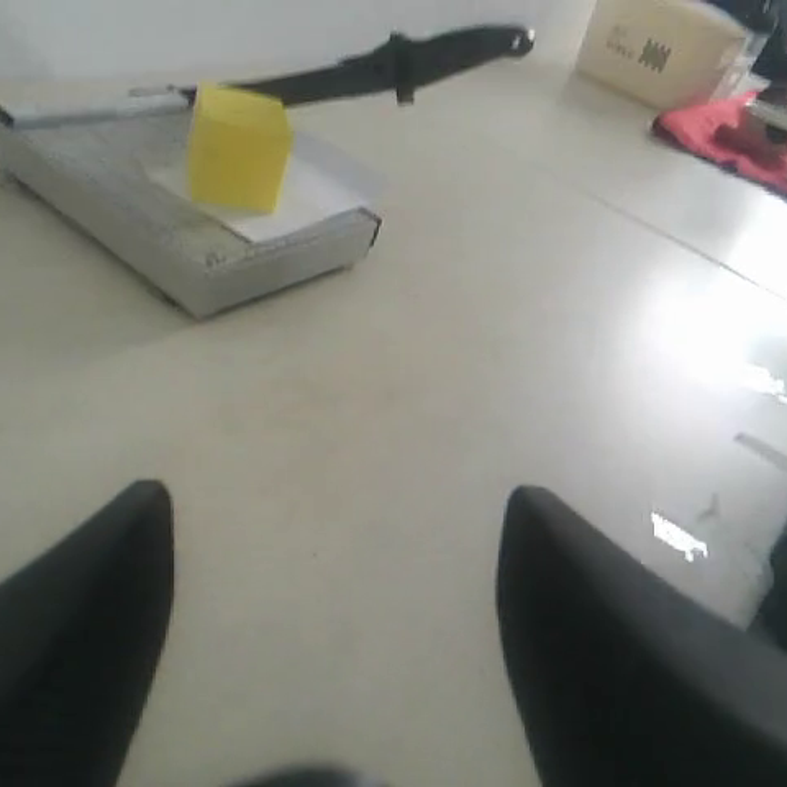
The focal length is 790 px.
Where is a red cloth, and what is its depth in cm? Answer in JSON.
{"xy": [689, 127], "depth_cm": 121.0}
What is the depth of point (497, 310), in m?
0.61
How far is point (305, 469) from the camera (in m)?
0.42
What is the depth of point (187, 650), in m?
0.32
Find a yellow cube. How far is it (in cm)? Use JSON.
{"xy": [241, 138], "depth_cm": 52.5}
